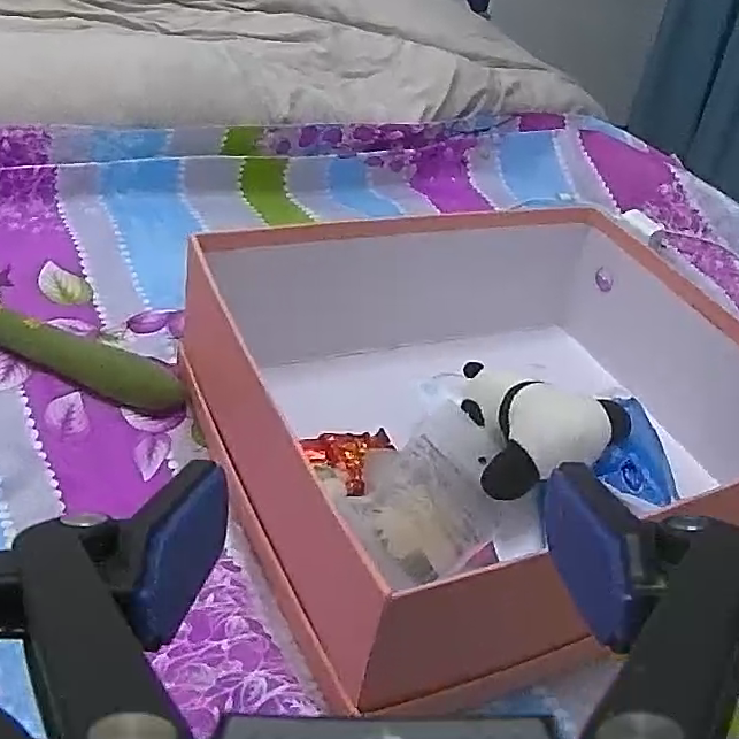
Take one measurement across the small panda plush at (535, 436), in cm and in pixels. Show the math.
Actual span ≈ 6.9 cm
Edge pixels: (517, 499), (550, 384)
Apparent span = √((550 − 517)² + (499 − 384)²) = 120 px
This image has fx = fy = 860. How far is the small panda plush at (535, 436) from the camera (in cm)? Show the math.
Distance = focal length × actual span ÷ apparent span = 860 × 6.9 ÷ 120 = 49.5 cm
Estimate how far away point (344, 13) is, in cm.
115.3
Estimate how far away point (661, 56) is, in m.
2.53
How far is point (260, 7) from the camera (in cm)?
112.1
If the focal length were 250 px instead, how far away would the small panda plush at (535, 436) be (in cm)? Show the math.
Distance = focal length × actual span ÷ apparent span = 250 × 6.9 ÷ 120 = 14.4 cm
